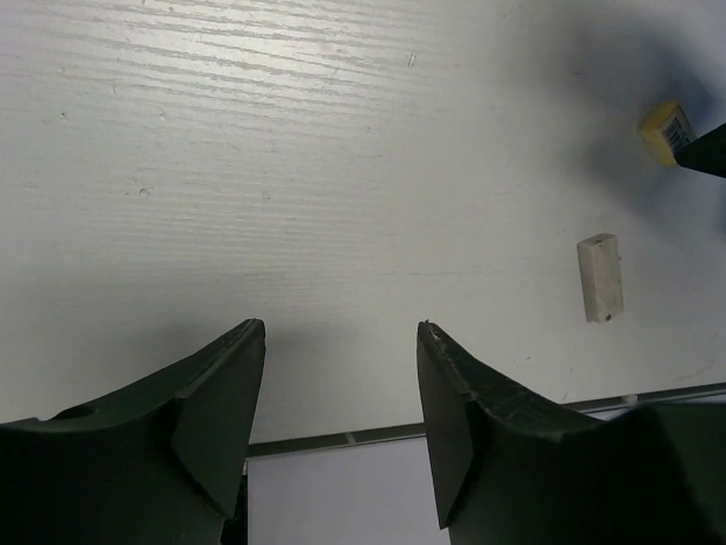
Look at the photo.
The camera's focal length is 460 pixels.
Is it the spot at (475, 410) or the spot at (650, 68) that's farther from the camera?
The spot at (650, 68).

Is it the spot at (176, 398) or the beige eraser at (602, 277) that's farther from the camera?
The beige eraser at (602, 277).

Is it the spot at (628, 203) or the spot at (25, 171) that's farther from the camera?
The spot at (628, 203).

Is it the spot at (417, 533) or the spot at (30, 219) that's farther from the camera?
The spot at (417, 533).

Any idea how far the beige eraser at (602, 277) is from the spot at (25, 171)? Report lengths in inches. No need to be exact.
About 12 inches.

